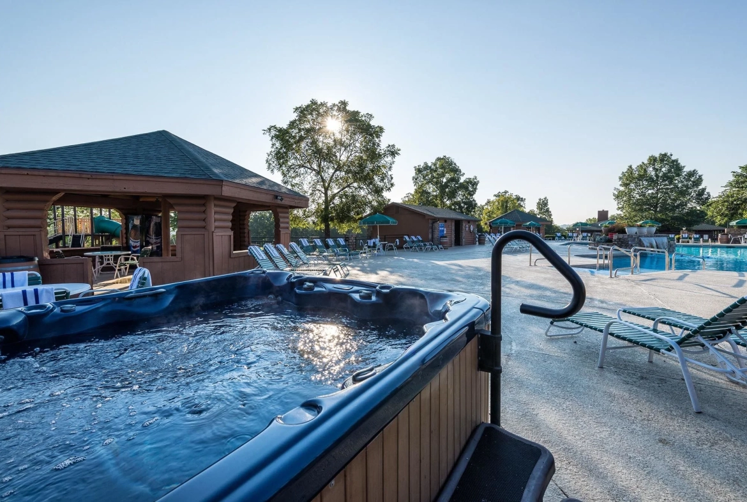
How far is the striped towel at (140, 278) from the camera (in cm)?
383.6
